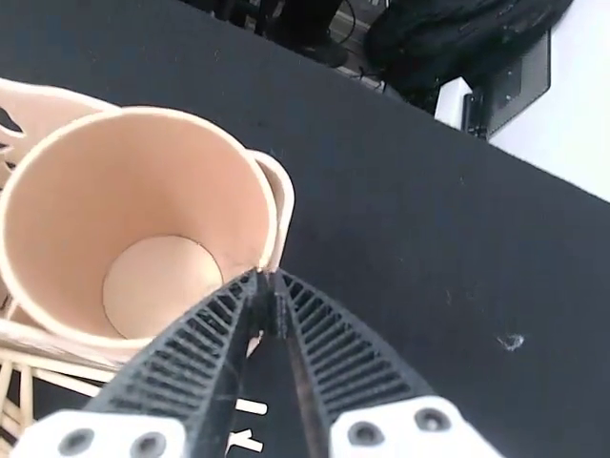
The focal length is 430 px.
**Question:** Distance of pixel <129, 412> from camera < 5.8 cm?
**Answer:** no

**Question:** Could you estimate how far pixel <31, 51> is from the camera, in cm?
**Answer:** The depth of pixel <31, 51> is 31.9 cm.

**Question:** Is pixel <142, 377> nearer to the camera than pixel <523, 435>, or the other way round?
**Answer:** Between pixel <523, 435> and pixel <142, 377>, the one that comes first in depth is pixel <142, 377>.

